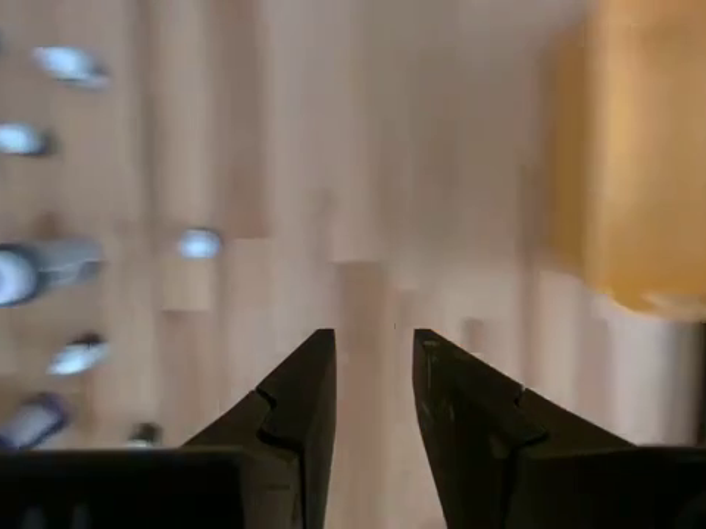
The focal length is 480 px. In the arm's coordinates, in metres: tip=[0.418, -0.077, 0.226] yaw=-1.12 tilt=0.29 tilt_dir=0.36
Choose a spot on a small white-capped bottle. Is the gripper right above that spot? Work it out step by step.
Small white-capped bottle: pixel (12, 138)
Going straight down, the gripper lands at: (339, 269)
Error right in the image ≈ -0.198 m
Error up in the image ≈ 0.082 m
Image right, in the arm's axes = (cos(yaw), sin(yaw)) = (cos(-1.12), sin(-1.12)) = (0.436, -0.900)
Image up, in the arm's axes = (-sin(yaw), cos(yaw)) = (0.900, 0.436)
Move = error right × image right + error up × image up = -0.198 × (0.436, -0.900) + 0.082 × (0.900, 0.436) = (-0.013, 0.214) m
New position = tip + move = (0.418, -0.077) + (-0.013, 0.214) = (0.405, 0.137) m
Distance to move = √((-0.013)² + 0.214²) = 0.214 m
Lined up (within 0.02 m)? 0.214 ≥ 0.02, so no
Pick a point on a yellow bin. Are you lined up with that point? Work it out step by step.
Yellow bin: pixel (672, 72)
Going straight down, the gripper lands at: (339, 269)
Error right in the image ≈ 0.232 m
Error up in the image ≈ 0.139 m
Image right, in the arm's axes = (cos(yaw), sin(yaw)) = (cos(-1.12), sin(-1.12)) = (0.436, -0.900)
Image up, in the arm's axes = (-sin(yaw), cos(yaw)) = (0.900, 0.436)
Move = error right × image right + error up × image up = 0.232 × (0.436, -0.900) + 0.139 × (0.900, 0.436) = (0.226, -0.148) m
New position = tip + move = (0.418, -0.077) + (0.226, -0.148) = (0.644, -0.225) m
Distance to move = √(0.226² + (-0.148)²) = 0.270 m
Lined up (within 0.02 m)? 0.270 ≥ 0.02, so no
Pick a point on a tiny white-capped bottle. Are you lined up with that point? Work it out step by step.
Tiny white-capped bottle: pixel (68, 63)
Going straight down, the gripper lands at: (339, 269)
Error right in the image ≈ -0.162 m
Error up in the image ≈ 0.125 m
Image right, in the arm's axes = (cos(yaw), sin(yaw)) = (cos(-1.12), sin(-1.12)) = (0.436, -0.900)
Image up, in the arm's axes = (-sin(yaw), cos(yaw)) = (0.900, 0.436)
Move = error right × image right + error up × image up = -0.162 × (0.436, -0.900) + 0.125 × (0.900, 0.436) = (0.042, 0.200) m
New position = tip + move = (0.418, -0.077) + (0.042, 0.200) = (0.460, 0.123) m
Distance to move = √(0.042² + 0.200²) = 0.204 m
Lined up (within 0.02 m)? 0.204 ≥ 0.02, so no
